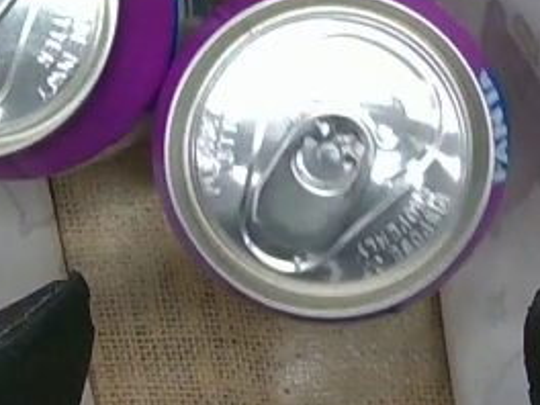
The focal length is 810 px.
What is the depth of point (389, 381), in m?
0.25
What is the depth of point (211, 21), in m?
0.14
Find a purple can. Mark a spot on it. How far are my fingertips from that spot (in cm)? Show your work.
Where the fingertips would meet: pixel (302, 306), depth ≈ 14.9 cm
Purple can: pixel (334, 125), depth ≈ 13.1 cm
Ahead = object depth - fingertip depth = 13.1 - 14.9 = -1.8 cm
Right of the fingertips ≈ 0.5 cm
Down from the fingertips ≈ -3.2 cm
Straight-line distance = sqrt(ahead^2 + right^2 + down^2) = sqrt((-1.8)^2 + 0.5^2 + (-3.2)^2) = 3.7 cm
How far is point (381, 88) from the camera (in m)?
0.13
